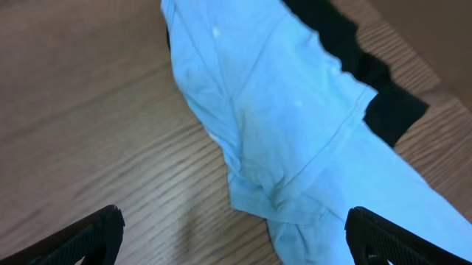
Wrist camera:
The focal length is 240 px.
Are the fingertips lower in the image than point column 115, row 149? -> yes
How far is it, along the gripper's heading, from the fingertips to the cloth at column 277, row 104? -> 18.3 centimeters
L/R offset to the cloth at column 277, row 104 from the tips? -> 4.7 centimeters right
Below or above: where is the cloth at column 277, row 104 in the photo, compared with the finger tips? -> above
